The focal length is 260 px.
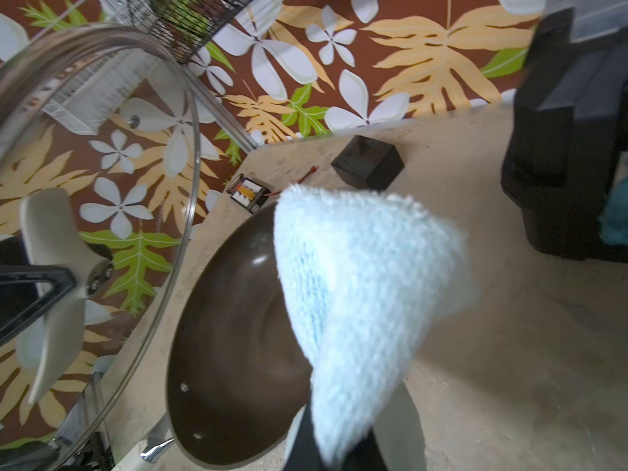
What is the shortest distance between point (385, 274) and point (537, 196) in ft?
0.640

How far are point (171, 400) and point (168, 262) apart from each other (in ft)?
1.787

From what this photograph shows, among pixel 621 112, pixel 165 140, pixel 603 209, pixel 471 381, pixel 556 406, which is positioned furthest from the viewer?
pixel 165 140

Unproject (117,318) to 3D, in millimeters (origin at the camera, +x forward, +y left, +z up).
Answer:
(742, 522, -206)

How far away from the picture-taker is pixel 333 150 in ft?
1.910

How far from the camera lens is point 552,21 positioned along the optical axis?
150 millimetres

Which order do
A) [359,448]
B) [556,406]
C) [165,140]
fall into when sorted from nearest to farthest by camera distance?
[359,448]
[556,406]
[165,140]

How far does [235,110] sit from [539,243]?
814mm

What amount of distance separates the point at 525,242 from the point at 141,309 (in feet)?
2.929

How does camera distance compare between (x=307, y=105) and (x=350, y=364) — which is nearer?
(x=350, y=364)

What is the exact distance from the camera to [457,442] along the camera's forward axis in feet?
0.729

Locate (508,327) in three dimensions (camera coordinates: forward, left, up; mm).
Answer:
(238, -185, -81)

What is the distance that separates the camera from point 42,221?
212mm

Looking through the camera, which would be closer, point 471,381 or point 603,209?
point 603,209

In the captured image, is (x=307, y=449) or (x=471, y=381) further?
(x=471, y=381)

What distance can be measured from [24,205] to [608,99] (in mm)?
369

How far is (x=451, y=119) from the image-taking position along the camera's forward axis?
0.416m

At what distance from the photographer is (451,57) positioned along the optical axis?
388mm

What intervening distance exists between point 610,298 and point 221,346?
0.457 meters

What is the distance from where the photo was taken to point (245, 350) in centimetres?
41.5

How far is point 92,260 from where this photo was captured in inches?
9.37

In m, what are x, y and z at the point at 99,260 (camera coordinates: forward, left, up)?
(0.244, 0.186, -0.020)

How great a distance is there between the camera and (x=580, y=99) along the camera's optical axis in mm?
131
